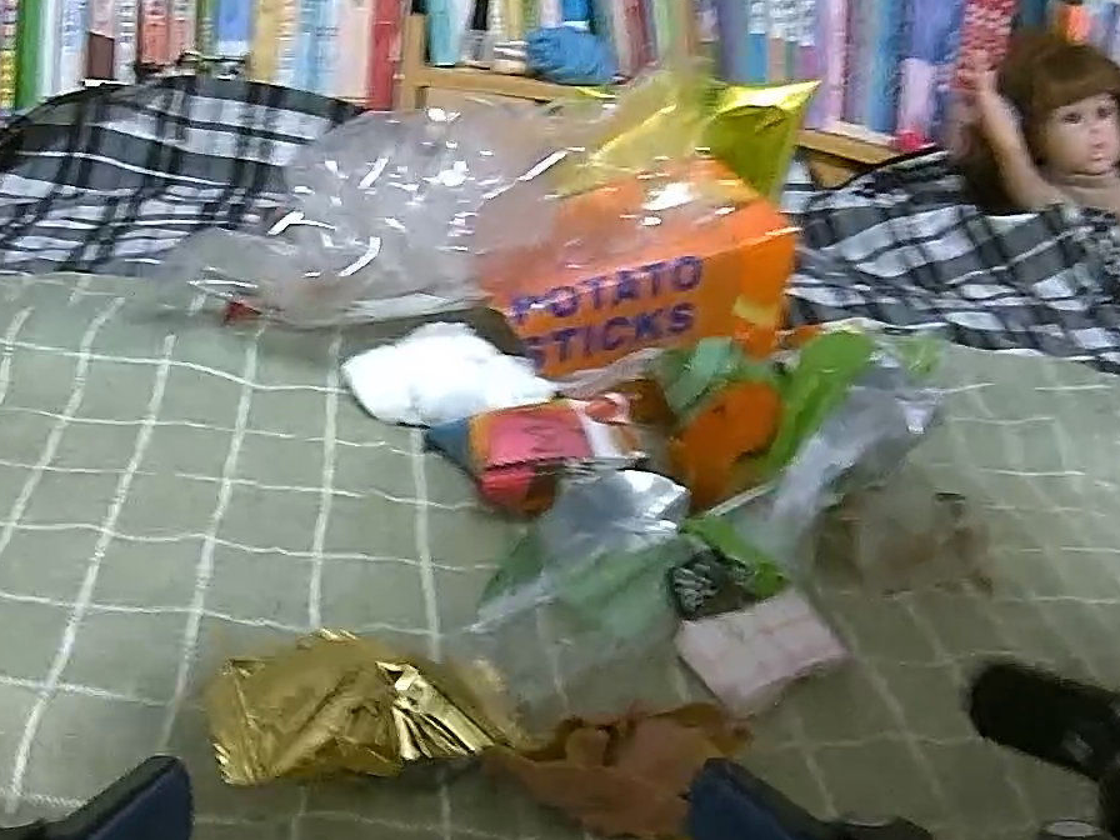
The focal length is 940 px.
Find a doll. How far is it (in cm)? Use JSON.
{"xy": [1063, 131], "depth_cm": 51.5}
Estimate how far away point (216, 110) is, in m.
0.577
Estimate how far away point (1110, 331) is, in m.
0.519
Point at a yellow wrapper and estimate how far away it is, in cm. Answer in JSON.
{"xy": [326, 706], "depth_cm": 17.7}
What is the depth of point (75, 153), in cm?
56.4
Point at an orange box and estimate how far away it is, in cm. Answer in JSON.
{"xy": [653, 260], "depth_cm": 29.3}
